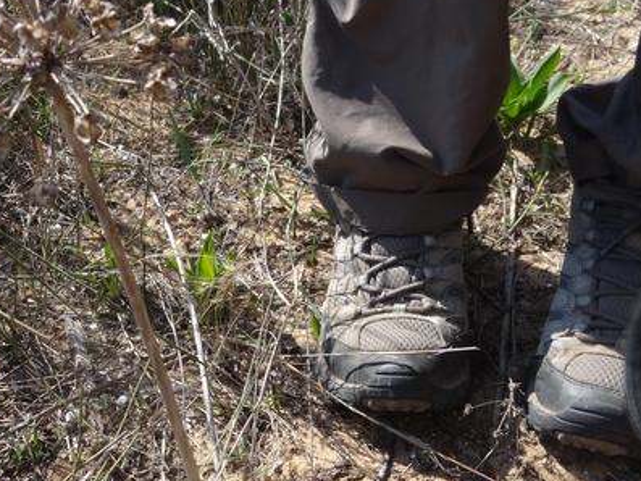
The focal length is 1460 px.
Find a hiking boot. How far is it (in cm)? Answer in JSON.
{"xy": [394, 322], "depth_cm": 118.9}
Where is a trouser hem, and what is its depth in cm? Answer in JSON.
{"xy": [396, 209], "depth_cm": 122.2}
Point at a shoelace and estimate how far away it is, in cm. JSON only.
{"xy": [389, 265], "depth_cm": 122.4}
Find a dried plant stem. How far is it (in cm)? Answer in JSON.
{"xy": [176, 430], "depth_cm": 77.3}
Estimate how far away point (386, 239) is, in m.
1.236
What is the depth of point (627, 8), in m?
1.592
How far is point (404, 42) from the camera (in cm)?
118.4
